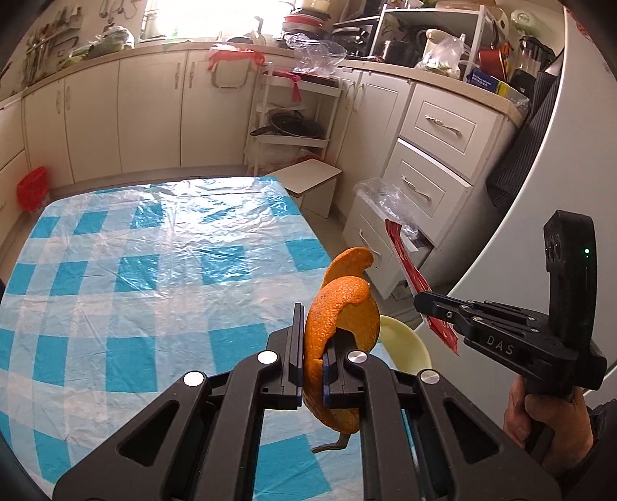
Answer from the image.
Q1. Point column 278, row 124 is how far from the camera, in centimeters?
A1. ~103.7 centimeters

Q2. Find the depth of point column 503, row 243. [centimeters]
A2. ~33.0 centimeters

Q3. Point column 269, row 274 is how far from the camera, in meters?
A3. ~0.271 meters

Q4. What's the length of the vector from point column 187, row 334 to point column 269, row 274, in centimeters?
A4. ~11.6 centimeters

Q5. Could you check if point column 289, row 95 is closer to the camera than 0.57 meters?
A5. no

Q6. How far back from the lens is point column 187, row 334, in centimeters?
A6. ~19.3 centimeters

